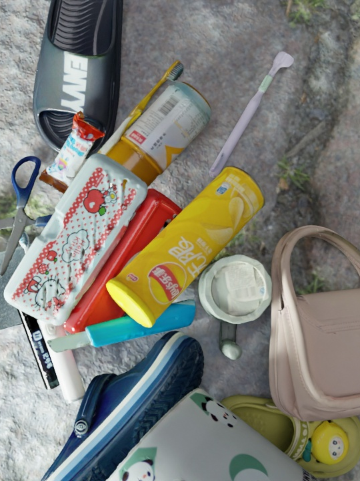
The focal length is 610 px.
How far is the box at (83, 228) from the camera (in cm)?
72.1
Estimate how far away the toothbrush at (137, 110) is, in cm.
78.4
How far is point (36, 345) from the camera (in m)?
0.74
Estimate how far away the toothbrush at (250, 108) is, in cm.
79.8
